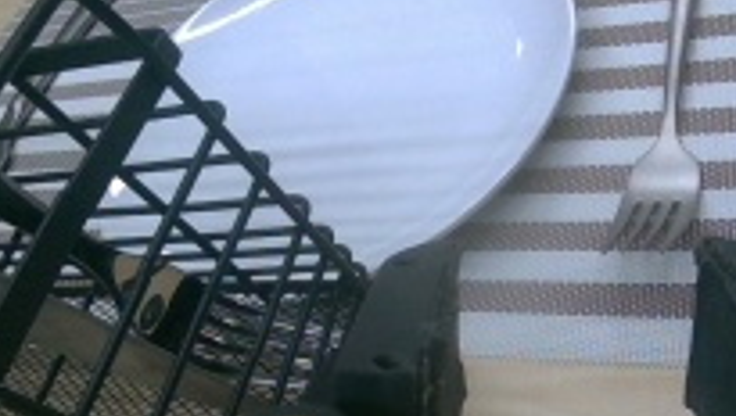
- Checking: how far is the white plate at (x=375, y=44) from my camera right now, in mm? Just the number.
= 336
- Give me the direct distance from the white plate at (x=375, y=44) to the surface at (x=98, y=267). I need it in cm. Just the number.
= 16.8
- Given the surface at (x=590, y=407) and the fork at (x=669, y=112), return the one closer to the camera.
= surface at (x=590, y=407)
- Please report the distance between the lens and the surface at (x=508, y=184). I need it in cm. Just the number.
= 26.6
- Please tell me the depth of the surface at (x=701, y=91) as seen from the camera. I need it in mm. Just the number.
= 252
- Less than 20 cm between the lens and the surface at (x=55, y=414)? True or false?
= true
